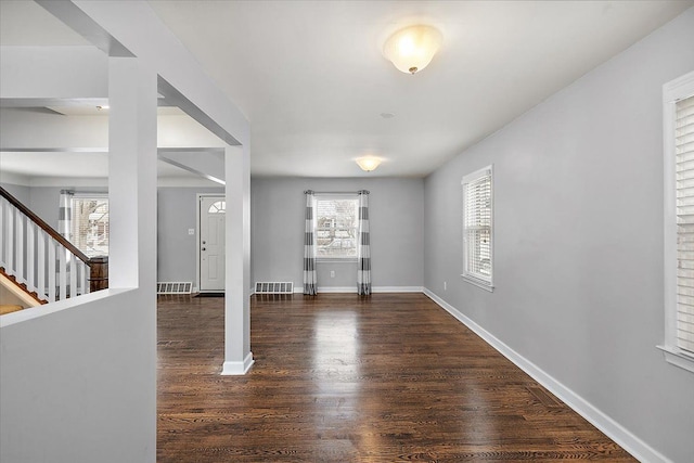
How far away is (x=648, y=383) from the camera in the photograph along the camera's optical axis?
6.00 feet

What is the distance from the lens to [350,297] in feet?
21.0

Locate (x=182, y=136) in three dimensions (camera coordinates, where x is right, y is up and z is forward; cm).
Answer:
(-170, 99, 334)

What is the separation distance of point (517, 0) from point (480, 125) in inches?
76.9

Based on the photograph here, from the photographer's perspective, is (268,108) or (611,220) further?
(268,108)

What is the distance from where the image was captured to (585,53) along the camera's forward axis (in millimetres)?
2035

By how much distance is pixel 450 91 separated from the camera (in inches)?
102

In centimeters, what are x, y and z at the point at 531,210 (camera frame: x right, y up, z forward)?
(172, 19, 301)

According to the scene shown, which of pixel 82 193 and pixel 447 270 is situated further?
pixel 82 193

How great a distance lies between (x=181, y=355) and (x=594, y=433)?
3.62 m

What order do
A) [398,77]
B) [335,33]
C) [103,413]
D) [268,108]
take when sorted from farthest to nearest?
[268,108] > [398,77] > [335,33] > [103,413]

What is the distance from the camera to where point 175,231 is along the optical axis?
6984 mm

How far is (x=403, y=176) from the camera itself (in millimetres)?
6699

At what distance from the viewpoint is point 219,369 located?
10.1ft

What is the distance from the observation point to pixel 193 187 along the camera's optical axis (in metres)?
6.99

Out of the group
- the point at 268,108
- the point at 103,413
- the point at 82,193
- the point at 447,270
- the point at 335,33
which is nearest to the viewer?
the point at 103,413

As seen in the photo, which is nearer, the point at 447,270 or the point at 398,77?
the point at 398,77

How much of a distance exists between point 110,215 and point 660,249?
2.84 metres

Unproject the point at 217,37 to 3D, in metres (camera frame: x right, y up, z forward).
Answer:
(-0.75, 1.12, 1.87)

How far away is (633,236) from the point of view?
193 centimetres

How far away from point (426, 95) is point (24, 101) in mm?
2926

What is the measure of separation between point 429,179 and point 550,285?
13.5 feet

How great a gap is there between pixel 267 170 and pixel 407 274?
143 inches
